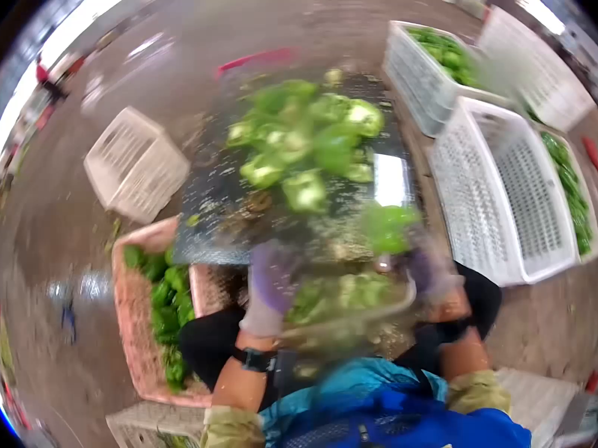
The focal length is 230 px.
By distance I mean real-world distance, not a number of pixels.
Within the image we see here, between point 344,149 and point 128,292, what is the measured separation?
770 mm

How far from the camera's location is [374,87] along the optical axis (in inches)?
25.19

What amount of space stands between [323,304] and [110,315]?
41.58 inches

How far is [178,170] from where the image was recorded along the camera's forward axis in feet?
2.886

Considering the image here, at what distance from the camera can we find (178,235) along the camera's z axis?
52.8cm

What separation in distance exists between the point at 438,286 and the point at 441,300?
0.077 feet

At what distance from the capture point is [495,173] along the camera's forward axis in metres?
0.382

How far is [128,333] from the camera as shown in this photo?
52.2cm

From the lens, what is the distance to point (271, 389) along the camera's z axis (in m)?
0.294

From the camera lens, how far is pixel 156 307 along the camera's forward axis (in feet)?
2.098

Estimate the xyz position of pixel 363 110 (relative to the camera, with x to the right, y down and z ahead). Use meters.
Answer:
(0.167, -0.302, 0.541)

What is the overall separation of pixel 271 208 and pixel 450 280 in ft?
1.304

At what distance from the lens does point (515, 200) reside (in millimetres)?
578

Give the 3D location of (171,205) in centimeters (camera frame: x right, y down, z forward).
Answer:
(-55.7, -8.8, 89.6)

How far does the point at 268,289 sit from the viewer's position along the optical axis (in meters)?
0.350

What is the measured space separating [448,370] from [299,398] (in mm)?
261

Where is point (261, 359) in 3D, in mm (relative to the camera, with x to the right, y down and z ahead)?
(-58, 200, 296)
